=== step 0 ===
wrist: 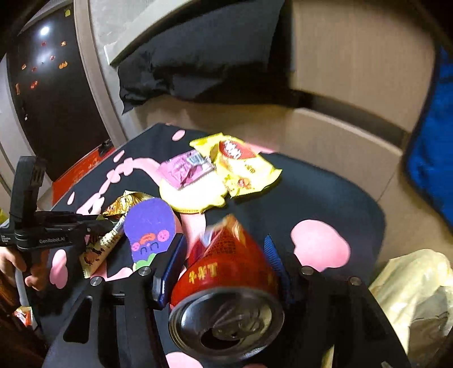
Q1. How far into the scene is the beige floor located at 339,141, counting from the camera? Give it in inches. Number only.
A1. 6.9

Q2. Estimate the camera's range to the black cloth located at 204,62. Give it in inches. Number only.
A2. 7.3

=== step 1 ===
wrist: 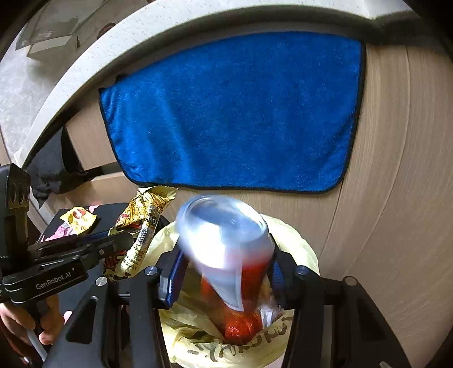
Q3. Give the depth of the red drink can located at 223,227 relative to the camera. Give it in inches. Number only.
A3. 3.6

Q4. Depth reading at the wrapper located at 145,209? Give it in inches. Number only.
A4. 6.4

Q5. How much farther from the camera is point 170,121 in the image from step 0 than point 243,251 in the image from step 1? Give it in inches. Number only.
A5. 14.6

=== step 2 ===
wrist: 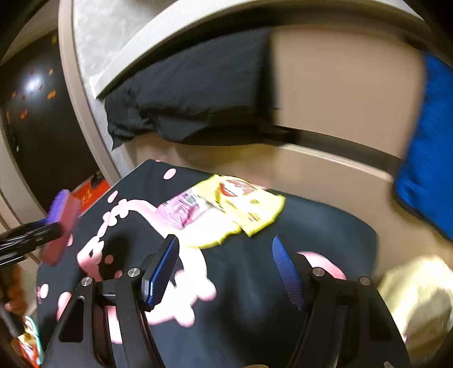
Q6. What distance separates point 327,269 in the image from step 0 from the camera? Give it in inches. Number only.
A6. 5.6

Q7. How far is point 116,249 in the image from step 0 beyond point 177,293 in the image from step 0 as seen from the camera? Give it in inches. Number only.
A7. 5.2

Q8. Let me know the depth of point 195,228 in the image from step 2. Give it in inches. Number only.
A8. 9.2

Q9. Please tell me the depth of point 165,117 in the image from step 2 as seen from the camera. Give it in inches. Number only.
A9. 10.6

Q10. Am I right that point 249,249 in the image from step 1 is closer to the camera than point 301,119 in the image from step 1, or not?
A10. yes

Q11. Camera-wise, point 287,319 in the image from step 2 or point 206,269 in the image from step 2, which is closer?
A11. point 287,319 in the image from step 2

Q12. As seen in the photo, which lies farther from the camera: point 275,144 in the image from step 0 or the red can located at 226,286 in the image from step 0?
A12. point 275,144 in the image from step 0

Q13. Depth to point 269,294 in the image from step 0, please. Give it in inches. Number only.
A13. 2.4

